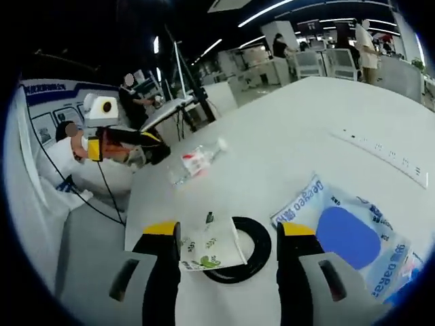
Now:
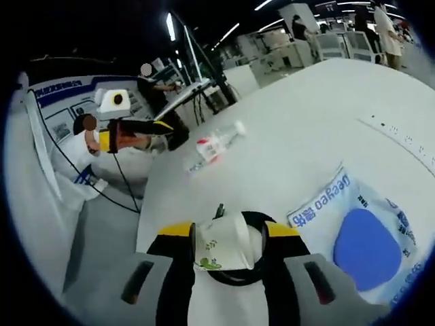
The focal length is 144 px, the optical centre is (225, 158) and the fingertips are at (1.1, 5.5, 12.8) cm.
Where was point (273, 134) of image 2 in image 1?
[253, 149]
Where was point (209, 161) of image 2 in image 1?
[193, 175]
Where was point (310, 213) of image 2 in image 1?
[291, 214]
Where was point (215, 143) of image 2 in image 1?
[200, 158]
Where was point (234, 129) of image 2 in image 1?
[217, 145]
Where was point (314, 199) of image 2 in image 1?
[292, 202]
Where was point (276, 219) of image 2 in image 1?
[261, 221]
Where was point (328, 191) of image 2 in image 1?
[304, 195]
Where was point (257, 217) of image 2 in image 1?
[246, 221]
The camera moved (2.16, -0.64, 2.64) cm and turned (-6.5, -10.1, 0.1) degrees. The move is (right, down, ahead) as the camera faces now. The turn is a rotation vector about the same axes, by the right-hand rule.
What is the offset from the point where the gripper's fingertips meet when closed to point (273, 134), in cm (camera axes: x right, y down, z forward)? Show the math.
Same point in image 1: (253, 149)
Lens distortion: small
With the camera's turn undone = (253, 149) rotated by (6.5, 10.1, -0.1) degrees = (281, 131)
Disparity in x = 281 − 273 = 8 px, too small to triangulate
Depth ≈ 29.9 cm
Right of the camera ≈ 10.5 cm
Down from the camera ≈ -5.3 cm
From the fingertips = (right, down, depth) − fingertips = (10.5, -5.3, 29.9) − (1.1, 5.5, 12.8) = (9.4, -10.8, 17.1) cm
Would closing now pinch that exact spot? no
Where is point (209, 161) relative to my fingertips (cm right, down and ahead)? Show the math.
Same point in image 1: (193, 175)
Lens distortion: small
With the camera's turn undone = (193, 175) rotated by (6.5, 10.1, -0.1) degrees = (219, 158)
Disparity in x = 219 − 209 = 10 px
Pixels from centre = 219 − 225 = -6 px
Depth = (focal length × move right − pixels from centre × move ahead) ÷ disparity = (144 × 2.16 − (-6) × 2.64) ÷ 10 = (311.04 − (-15.84)) ÷ 10 = 326.88 ÷ 10 = 32.7 cm
Right of the camera = (x − centre x) × depth ÷ focal length = (209 − 225) × 32.7 ÷ 144 = -3.6 cm
Down from the camera = (y − centre y) × depth ÷ focal length = (161 − 158) × 32.7 ÷ 144 = 0.7 cm
From the fingertips = (right, down, depth) − fingertips = (-3.6, 0.7, 32.7) − (1.1, 5.5, 12.8) = (-4.7, -4.8, 19.9) cm
Would closing now pinch that exact spot? no
